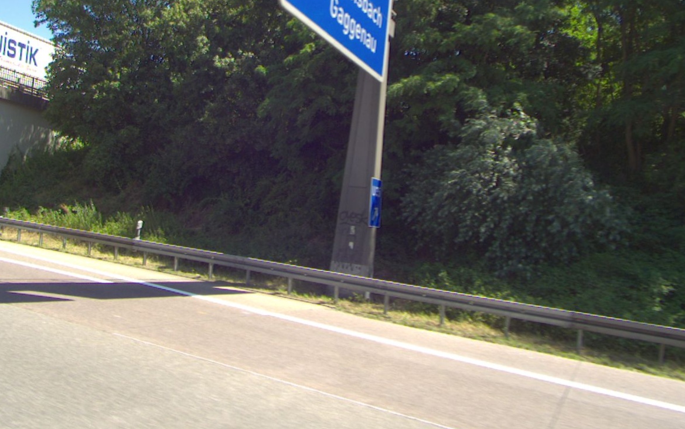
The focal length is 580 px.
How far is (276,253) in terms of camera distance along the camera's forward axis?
18.0 m

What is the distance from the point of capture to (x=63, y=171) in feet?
93.9

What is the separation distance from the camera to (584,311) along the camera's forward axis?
1378 cm

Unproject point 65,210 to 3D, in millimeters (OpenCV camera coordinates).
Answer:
(-11325, -160, 22456)

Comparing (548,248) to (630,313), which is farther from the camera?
(548,248)

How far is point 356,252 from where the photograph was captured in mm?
15727

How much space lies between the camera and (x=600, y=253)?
16.6 meters

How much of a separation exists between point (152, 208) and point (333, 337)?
54.0ft

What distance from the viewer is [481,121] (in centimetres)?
1623

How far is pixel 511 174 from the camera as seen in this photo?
16207 mm

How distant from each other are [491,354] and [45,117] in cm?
2486

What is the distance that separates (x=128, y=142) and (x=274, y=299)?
14.6 meters

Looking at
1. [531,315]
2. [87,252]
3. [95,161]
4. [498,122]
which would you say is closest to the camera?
[531,315]

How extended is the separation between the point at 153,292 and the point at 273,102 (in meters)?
9.04

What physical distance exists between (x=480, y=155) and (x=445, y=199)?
1.64 meters

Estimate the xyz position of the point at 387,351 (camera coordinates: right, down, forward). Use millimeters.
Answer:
(636, 1975, 8762)

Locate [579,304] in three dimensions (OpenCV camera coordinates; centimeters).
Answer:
(541, 202, 1423)

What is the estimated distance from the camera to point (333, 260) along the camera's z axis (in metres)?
16.0

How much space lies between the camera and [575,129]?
19849 millimetres

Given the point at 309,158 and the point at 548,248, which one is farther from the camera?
the point at 309,158

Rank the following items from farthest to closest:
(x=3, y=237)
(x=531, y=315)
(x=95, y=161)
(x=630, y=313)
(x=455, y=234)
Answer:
(x=95, y=161) → (x=3, y=237) → (x=455, y=234) → (x=630, y=313) → (x=531, y=315)

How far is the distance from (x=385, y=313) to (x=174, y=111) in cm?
1602

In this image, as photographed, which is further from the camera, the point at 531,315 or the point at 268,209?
the point at 268,209
